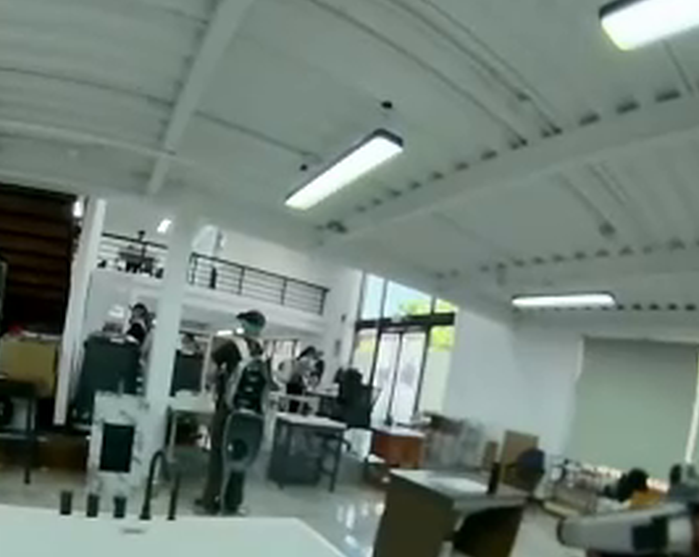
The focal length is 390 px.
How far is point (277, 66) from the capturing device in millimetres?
2005

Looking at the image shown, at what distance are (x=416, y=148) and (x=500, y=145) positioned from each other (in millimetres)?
478

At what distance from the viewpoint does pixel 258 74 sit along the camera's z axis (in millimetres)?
2051

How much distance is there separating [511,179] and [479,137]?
28.8 cm

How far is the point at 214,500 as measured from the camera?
2.17 m

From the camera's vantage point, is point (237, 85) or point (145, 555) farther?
point (237, 85)

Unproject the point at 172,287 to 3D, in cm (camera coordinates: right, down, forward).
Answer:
(-132.2, 1.5, 288.1)

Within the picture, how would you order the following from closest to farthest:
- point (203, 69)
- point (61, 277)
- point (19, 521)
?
point (19, 521) → point (203, 69) → point (61, 277)

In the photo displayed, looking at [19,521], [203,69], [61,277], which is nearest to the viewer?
[19,521]

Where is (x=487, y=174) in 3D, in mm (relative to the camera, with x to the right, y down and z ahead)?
(823, -632, 2572)

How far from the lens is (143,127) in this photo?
2.30 metres

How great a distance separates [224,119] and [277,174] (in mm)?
649

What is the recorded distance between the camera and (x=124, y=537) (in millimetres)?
932

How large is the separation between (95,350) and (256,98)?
2.11 meters

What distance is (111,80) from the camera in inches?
75.70

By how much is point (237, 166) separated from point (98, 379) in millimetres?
1908

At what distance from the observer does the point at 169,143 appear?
2317 millimetres

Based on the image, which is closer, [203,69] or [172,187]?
[203,69]

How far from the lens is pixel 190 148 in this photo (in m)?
2.60

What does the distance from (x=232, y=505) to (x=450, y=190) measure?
2.50 m

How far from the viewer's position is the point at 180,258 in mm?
2958

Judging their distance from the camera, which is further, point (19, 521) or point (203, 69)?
point (203, 69)

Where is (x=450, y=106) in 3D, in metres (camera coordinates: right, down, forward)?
(0.541, -0.900, 2.230)
